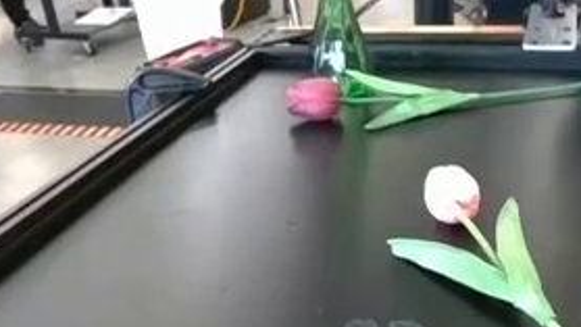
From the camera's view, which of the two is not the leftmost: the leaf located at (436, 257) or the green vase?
the leaf
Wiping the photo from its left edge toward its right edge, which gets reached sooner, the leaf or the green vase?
the green vase
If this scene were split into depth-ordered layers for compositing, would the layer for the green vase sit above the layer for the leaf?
no
